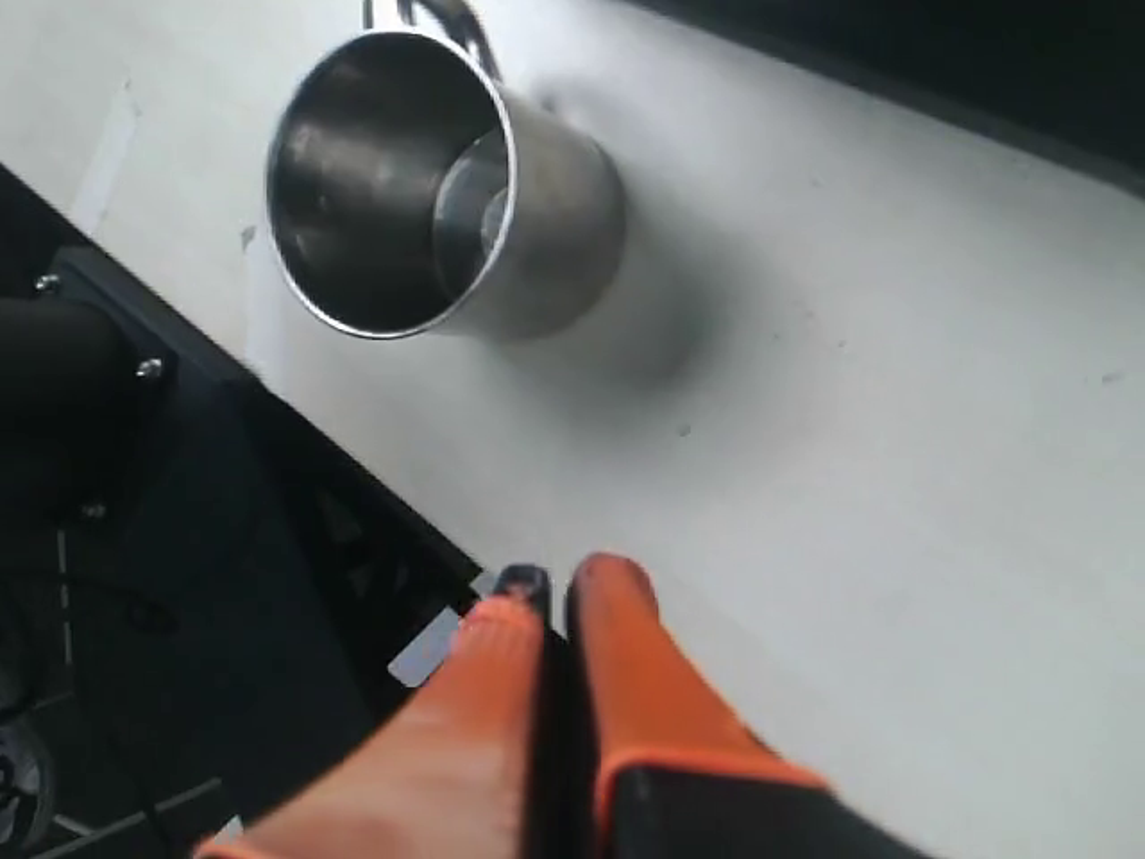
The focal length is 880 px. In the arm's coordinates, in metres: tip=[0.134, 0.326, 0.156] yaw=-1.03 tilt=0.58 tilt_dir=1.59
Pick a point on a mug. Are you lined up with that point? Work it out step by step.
Mug: at (537, 215)
Where the gripper would land: (830, 465)
Offset right in the image: about -0.067 m
Offset up in the image: about 0.069 m
Image right, in the arm's axes = (cos(yaw), sin(yaw)) = (cos(-1.03), sin(-1.03)) = (0.515, -0.857)
Image up, in the arm's axes = (-sin(yaw), cos(yaw)) = (0.857, 0.515)
Move = offset right * image right + offset up * image up = -0.067 * (0.515, -0.857) + 0.069 * (0.857, 0.515) = (0.025, 0.093) m
Goal = tip + move = (0.134, 0.326) + (0.025, 0.093) = (0.159, 0.419) m
Distance to move = sqrt(0.025^2 + 0.093^2) = 0.096 m
Lined up (within 0.02 m)? 0.096 >= 0.02, so no
